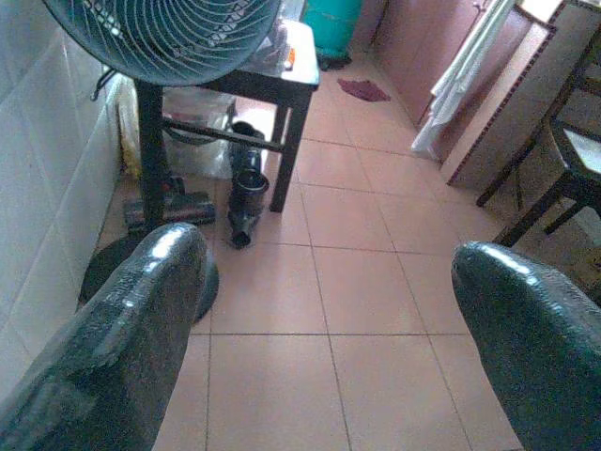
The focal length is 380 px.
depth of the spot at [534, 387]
approx. 6.9 centimetres
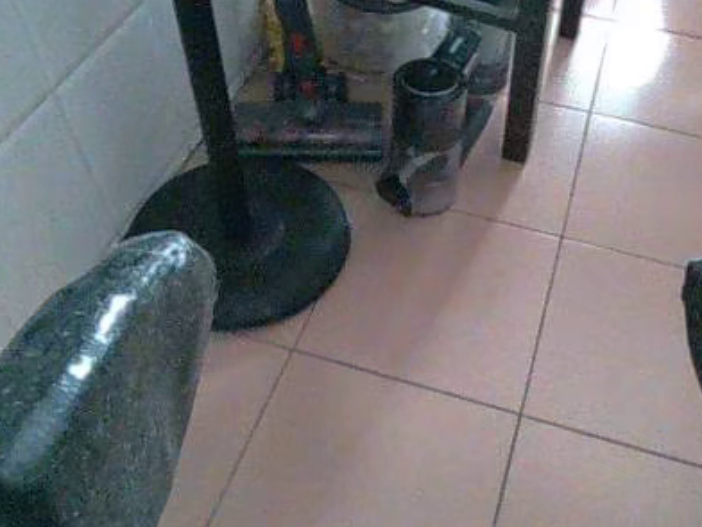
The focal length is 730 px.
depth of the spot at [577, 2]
approx. 119.8 centimetres
